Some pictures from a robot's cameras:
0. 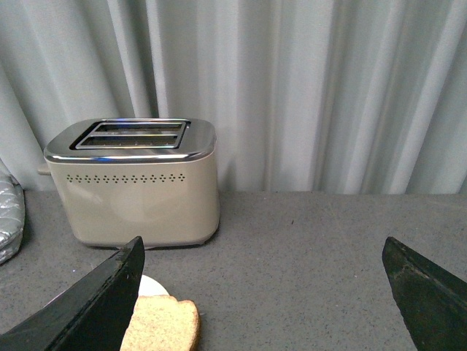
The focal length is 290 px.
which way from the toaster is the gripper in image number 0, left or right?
Right.
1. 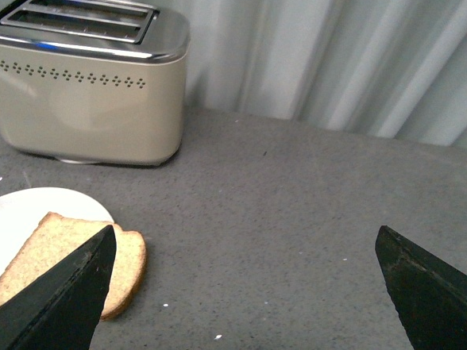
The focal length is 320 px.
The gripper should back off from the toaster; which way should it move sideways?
Right.
